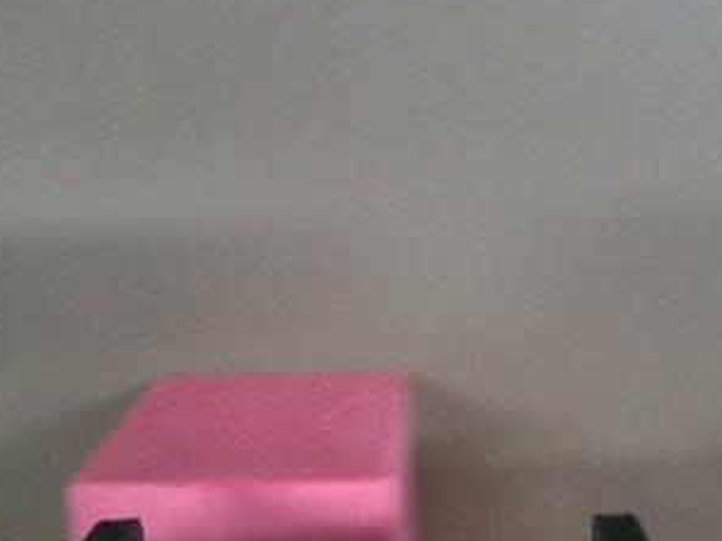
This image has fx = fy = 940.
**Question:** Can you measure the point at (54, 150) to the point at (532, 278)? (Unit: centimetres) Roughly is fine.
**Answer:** 12 centimetres

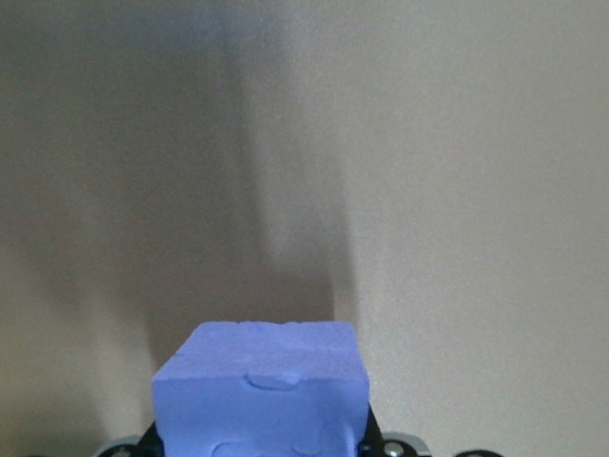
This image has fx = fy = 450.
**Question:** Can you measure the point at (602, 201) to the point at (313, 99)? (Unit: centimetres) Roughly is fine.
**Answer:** 13 centimetres

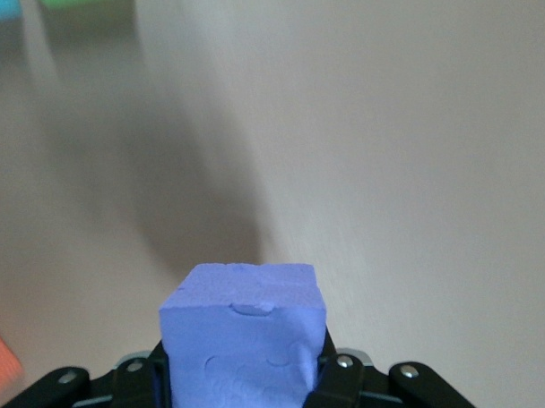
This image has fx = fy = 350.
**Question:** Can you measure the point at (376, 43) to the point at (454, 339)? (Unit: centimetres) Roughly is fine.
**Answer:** 23 centimetres

